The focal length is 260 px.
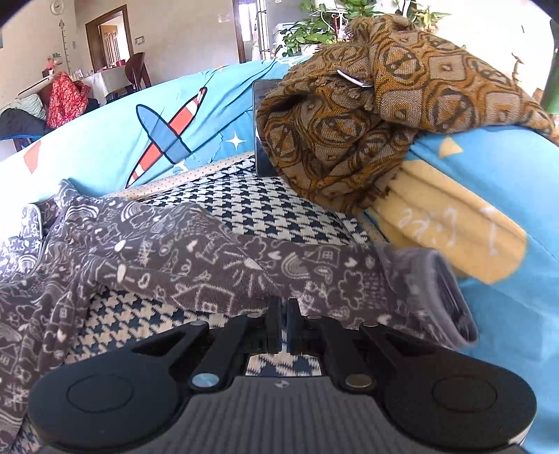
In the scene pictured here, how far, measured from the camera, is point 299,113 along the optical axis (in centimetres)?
19.9

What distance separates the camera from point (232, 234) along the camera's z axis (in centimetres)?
27.7

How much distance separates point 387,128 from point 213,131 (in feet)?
0.977

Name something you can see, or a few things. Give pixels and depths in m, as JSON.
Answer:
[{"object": "seat", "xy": [245, 205], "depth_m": 0.327}]

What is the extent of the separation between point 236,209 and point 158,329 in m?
0.175

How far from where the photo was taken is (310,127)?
185mm

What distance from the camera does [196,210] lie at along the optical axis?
0.286 m

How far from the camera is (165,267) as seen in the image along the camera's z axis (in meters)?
0.243

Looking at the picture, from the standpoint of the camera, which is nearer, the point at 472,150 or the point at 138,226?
the point at 472,150

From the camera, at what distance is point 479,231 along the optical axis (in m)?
0.127

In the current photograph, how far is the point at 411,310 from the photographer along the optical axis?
6.56 inches

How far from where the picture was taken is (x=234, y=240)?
268 millimetres

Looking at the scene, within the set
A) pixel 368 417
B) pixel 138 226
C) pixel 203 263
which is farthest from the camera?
pixel 138 226

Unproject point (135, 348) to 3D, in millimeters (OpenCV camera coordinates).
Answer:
(-45, 32, 66)

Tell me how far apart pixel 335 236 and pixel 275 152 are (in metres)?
0.109

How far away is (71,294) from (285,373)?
0.753 ft

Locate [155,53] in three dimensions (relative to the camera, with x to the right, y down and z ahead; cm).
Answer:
(-197.7, -297.3, 293.6)
